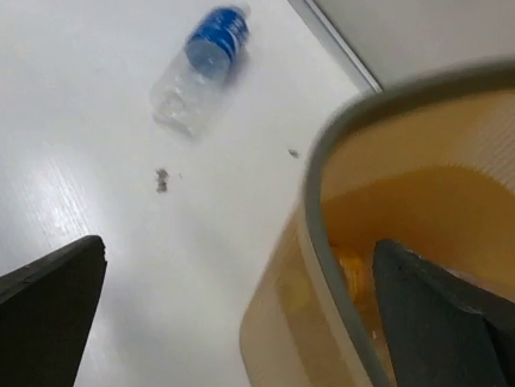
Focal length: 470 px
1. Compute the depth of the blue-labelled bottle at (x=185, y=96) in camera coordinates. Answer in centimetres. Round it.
59 cm.
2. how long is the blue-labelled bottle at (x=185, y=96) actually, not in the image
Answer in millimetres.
175 mm.
